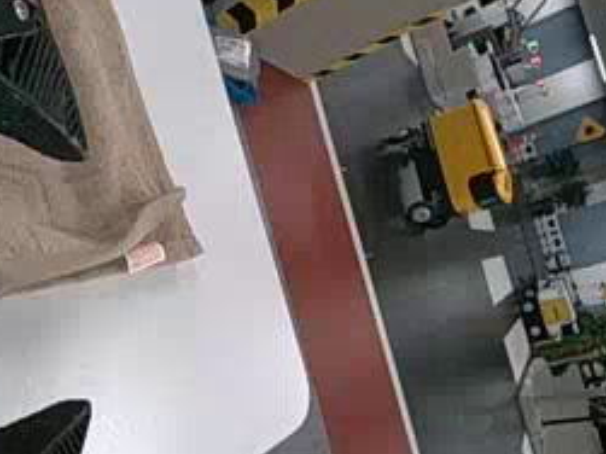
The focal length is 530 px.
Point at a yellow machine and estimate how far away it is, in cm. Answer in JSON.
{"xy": [455, 172], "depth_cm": 369.5}
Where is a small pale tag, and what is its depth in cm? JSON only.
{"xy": [146, 257], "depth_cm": 30.9}
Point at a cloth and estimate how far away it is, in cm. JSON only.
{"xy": [35, 220], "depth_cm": 26.7}
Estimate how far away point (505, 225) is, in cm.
908.5
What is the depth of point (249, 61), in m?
2.025
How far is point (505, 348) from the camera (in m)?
6.064
